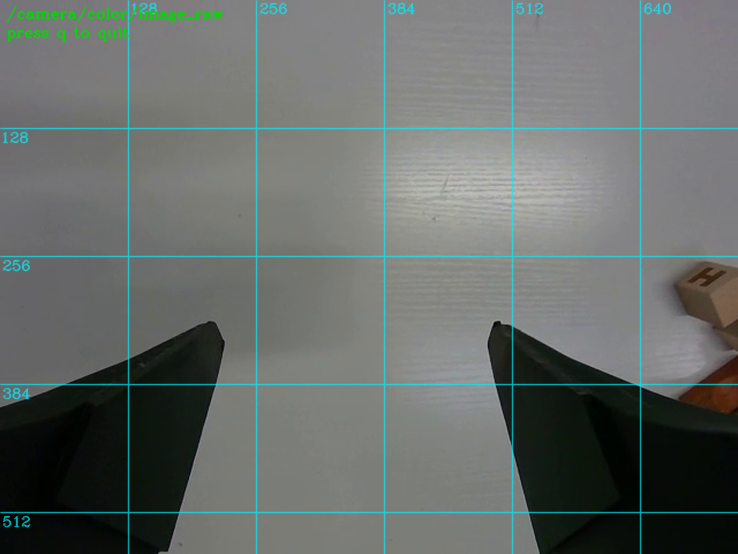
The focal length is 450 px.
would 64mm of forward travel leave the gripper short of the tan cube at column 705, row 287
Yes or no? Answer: Yes
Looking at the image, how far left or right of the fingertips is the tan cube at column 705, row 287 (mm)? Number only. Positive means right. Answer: 230
